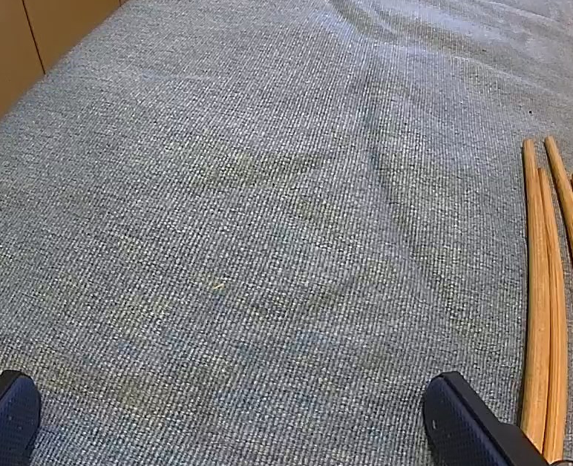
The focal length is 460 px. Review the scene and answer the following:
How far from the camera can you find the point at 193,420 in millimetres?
103

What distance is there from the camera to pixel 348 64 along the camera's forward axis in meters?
0.200

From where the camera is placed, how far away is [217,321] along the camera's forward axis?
12.0 cm

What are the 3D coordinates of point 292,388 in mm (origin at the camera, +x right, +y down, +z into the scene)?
(2, 39, 111)

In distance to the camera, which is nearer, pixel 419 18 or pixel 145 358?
pixel 145 358

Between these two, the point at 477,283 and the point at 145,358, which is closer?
the point at 145,358

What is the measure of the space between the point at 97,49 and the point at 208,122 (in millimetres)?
82

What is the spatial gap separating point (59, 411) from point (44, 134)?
10.8cm

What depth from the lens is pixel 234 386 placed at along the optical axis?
0.360ft

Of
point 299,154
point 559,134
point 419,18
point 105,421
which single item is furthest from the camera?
point 419,18

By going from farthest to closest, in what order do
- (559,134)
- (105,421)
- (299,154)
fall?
(559,134)
(299,154)
(105,421)

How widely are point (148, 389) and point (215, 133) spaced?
9.6cm

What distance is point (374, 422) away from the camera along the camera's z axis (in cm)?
10.7

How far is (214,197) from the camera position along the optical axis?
14.5cm

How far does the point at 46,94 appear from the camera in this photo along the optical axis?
0.560 ft

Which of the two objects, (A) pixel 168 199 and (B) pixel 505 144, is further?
(B) pixel 505 144

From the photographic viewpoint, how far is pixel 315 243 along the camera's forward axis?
5.44 inches

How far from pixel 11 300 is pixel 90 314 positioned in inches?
1.04

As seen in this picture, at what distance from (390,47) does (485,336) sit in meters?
0.152

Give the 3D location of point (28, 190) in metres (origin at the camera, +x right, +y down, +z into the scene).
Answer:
(-0.089, -0.015, 0.139)

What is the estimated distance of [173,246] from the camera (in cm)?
13.2

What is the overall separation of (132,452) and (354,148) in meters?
0.125

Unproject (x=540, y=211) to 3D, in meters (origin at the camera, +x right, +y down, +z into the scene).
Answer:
(0.096, -0.009, 0.152)
